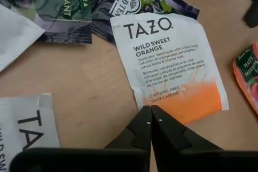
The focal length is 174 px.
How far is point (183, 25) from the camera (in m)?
0.124
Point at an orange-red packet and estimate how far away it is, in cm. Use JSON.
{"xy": [256, 87], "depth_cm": 16.6}
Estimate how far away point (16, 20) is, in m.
0.081
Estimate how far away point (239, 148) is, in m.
0.139
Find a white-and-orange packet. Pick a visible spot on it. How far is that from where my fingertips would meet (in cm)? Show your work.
Where the fingertips would meet: pixel (144, 113), depth: about 11.0 cm
White-and-orange packet: pixel (170, 60), depth: about 11.5 cm
Ahead = object depth - fingertip depth = 11.5 - 11.0 = 0.5 cm
Right of the fingertips: about 1.7 cm
Down from the fingertips: about -3.4 cm
Distance = sqrt(ahead^2 + right^2 + down^2) = sqrt(0.5^2 + 1.7^2 + (-3.4)^2) = 3.8 cm
